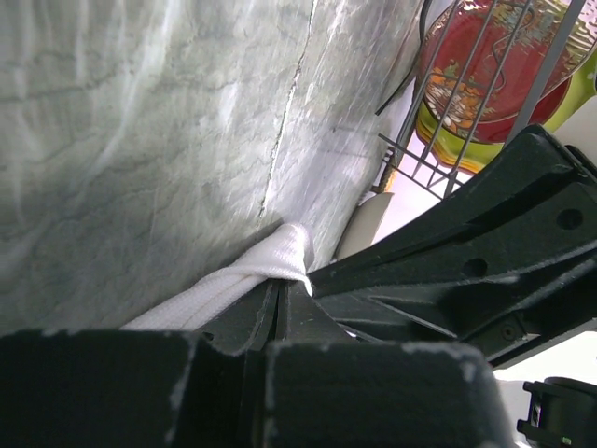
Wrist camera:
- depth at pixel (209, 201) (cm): 9
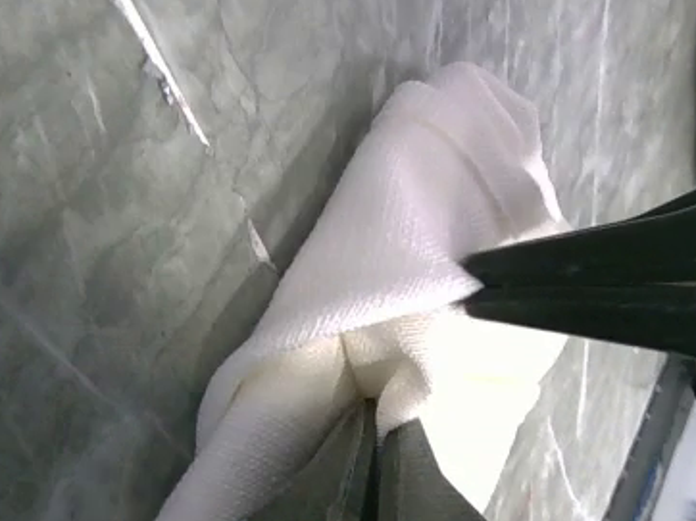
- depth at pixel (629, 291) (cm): 10
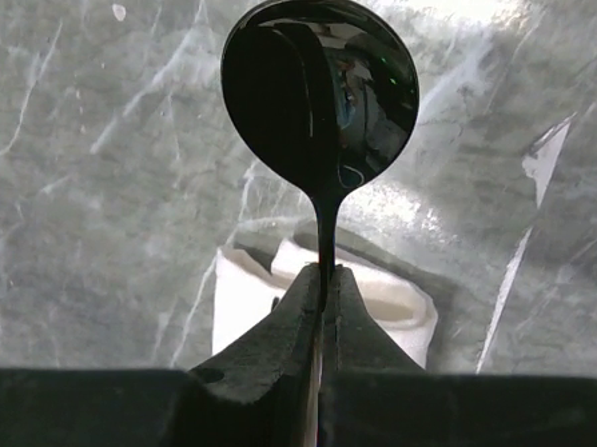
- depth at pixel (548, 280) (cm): 17
